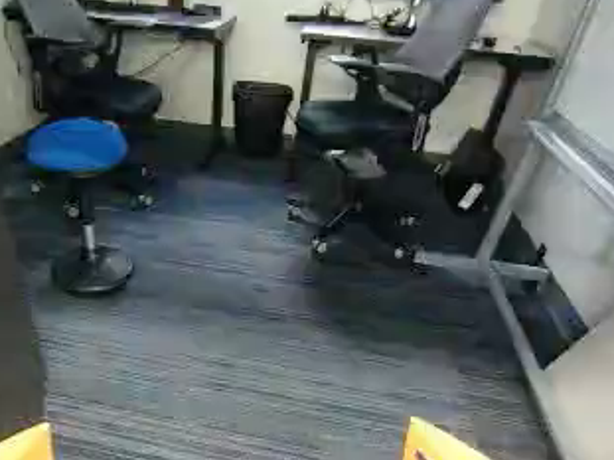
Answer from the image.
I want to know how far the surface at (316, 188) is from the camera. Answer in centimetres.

283.5 cm

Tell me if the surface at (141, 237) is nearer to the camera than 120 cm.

no

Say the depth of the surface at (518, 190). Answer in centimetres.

202.0 cm

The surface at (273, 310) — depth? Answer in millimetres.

1763 mm

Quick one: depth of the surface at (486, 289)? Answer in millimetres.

2116 mm

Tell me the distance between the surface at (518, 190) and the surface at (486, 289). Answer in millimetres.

404 mm

